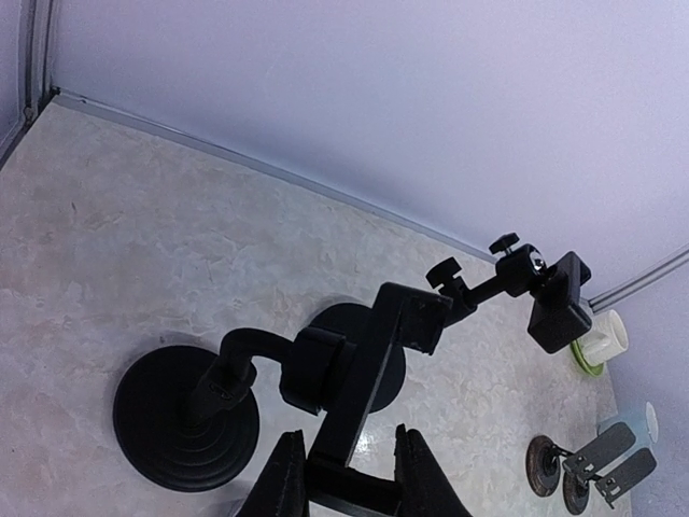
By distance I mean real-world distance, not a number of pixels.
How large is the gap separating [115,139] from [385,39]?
290mm

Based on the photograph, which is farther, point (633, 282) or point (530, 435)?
point (633, 282)

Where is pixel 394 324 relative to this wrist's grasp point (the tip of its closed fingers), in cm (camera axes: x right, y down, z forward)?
(1.4, -3.1, 2.0)

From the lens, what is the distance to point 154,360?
25.3 centimetres

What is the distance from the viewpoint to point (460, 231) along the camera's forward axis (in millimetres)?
585

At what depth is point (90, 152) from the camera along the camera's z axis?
30.7 cm

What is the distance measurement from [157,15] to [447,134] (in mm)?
344

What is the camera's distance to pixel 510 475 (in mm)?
403

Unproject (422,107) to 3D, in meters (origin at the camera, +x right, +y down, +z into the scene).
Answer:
(0.085, -0.167, 0.393)

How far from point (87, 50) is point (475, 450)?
0.62 meters

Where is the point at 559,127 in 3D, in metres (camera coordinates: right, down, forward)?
(0.268, -0.165, 0.407)

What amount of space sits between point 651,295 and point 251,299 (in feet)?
3.08

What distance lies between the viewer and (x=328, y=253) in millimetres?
418

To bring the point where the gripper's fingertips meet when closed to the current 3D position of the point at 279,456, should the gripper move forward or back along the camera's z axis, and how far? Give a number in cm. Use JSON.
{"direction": "back", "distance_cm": 1.8}

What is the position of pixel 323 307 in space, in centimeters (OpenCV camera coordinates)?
(-2.2, 4.9, 37.9)

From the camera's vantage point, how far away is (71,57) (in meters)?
0.30

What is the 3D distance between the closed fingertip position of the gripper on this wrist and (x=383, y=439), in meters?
0.28

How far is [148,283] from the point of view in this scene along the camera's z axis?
0.948 ft

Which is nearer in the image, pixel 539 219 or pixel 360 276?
pixel 360 276

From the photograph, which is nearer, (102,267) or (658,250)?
(102,267)

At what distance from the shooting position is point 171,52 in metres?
0.32

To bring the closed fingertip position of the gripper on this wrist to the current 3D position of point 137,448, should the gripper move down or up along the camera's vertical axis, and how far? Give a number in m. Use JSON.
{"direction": "down", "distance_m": 0.082}

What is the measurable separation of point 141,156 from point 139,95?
84mm

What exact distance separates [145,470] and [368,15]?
0.42 m

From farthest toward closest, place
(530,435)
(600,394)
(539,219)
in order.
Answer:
(600,394), (539,219), (530,435)

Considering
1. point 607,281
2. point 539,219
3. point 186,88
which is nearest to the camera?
point 186,88

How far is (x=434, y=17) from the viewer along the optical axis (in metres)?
0.30
